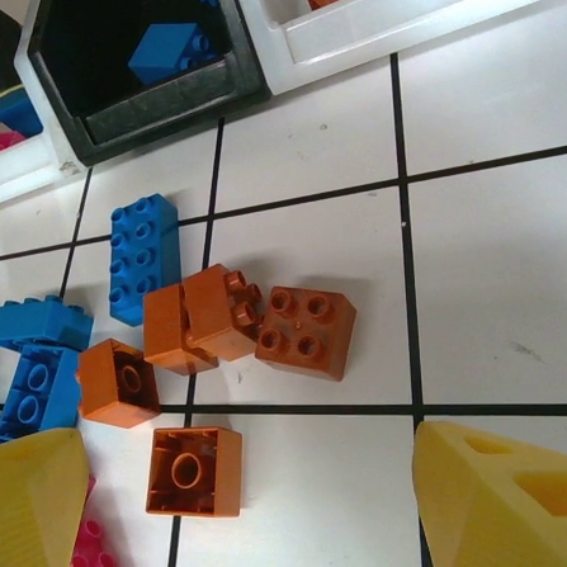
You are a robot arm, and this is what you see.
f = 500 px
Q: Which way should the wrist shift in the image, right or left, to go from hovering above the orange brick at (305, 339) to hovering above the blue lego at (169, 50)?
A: left
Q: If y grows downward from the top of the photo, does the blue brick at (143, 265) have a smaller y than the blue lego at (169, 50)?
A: no
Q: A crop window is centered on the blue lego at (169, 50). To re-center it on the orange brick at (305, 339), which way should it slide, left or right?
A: right
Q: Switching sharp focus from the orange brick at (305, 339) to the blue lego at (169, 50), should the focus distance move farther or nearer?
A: farther
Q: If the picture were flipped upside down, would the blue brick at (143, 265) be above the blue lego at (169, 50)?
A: yes
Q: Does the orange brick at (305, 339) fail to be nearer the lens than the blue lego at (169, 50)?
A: no
